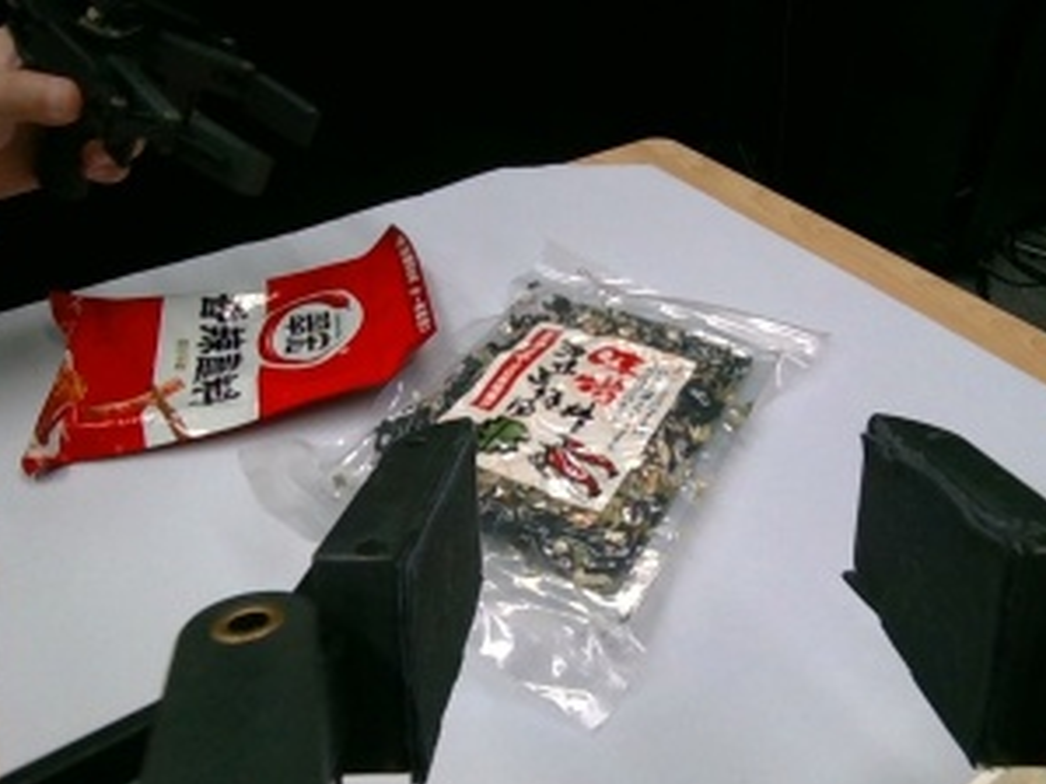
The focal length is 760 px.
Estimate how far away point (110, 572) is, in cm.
33.9
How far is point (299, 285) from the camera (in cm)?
49.7
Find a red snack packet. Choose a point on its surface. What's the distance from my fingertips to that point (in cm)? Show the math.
Where the fingertips would meet: at (664, 464), depth ≈ 11.2 cm
Red snack packet: at (187, 365), depth ≈ 43.4 cm
Ahead = object depth - fingertip depth = 43.4 - 11.2 = 32.2 cm
Right of the fingertips ≈ -24.8 cm
Down from the fingertips ≈ -3.8 cm
Distance = sqrt(ahead^2 + right^2 + down^2) = sqrt(32.2^2 + (-24.8)^2 + (-3.8)^2) = 40.8 cm
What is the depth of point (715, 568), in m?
0.335
